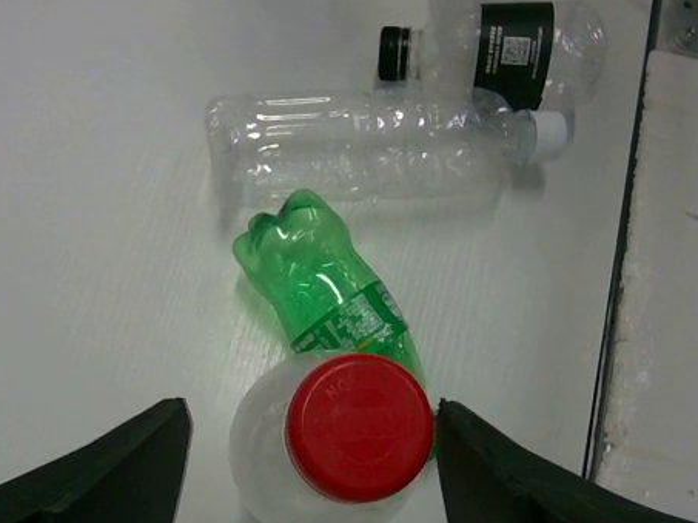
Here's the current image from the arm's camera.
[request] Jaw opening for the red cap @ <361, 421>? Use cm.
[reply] 3.0
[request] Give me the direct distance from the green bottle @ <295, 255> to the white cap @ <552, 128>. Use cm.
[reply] 17.6
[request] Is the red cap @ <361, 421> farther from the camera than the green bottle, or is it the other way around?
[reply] green bottle
